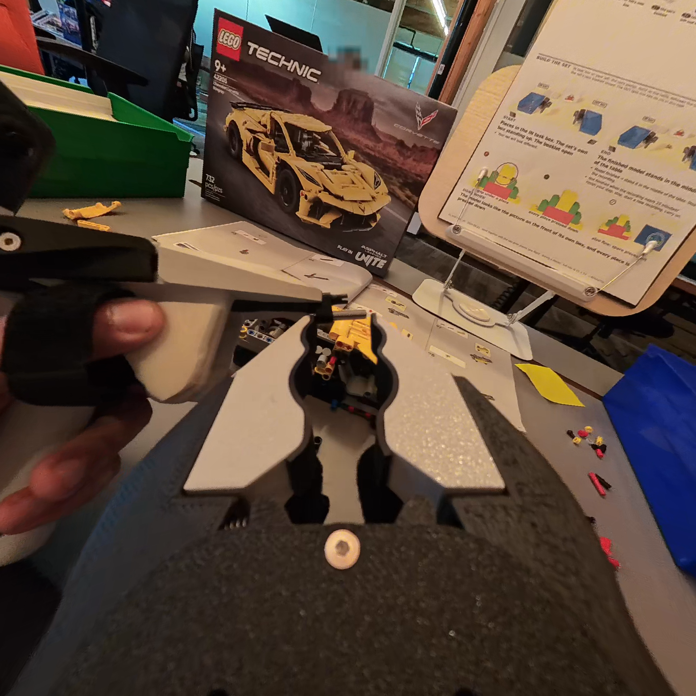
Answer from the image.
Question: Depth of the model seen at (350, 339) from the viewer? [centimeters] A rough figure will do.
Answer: 24 centimeters

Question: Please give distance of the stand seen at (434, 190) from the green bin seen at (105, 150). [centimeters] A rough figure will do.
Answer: 46 centimeters

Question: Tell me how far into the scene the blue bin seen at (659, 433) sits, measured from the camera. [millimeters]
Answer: 332 millimeters

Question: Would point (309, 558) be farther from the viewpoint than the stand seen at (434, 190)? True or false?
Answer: false

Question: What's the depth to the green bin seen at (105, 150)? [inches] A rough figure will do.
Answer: 16 inches

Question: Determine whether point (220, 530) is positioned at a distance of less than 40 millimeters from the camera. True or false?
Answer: false

